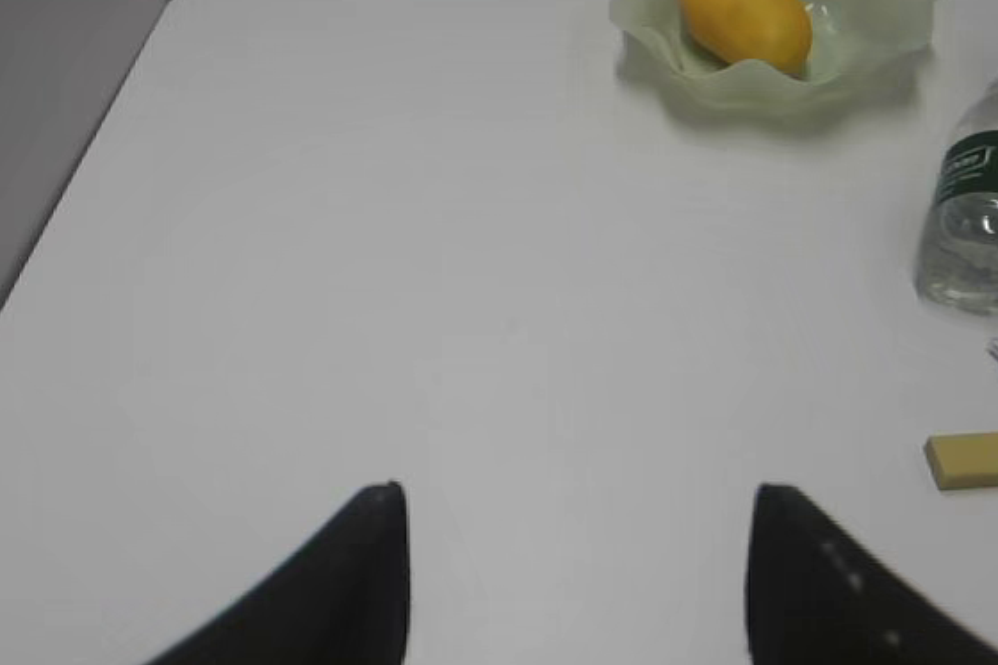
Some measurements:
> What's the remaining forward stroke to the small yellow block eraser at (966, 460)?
0.234 meters or so.
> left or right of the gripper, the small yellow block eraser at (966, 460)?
Right, judging by the image.
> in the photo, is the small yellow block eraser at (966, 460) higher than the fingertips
Yes.
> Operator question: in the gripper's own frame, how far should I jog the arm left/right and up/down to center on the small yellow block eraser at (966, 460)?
Move the gripper 0.172 meters right and 0.119 meters down.
